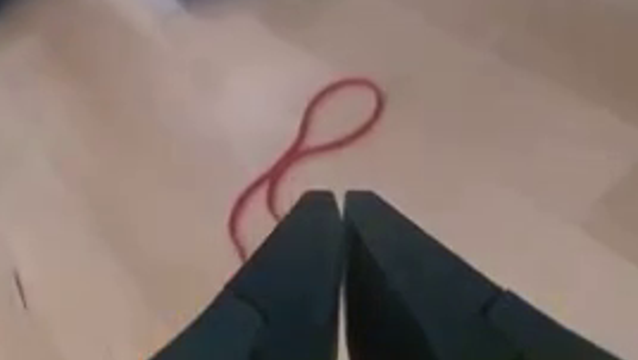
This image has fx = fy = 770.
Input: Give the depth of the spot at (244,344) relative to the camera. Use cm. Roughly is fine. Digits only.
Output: 6
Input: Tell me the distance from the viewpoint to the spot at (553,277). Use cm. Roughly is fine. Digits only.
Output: 28
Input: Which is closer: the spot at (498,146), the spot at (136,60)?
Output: spot at (498,146)
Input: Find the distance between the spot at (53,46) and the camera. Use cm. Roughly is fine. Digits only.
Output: 52
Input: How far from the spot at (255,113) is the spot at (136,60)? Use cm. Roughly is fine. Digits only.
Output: 11
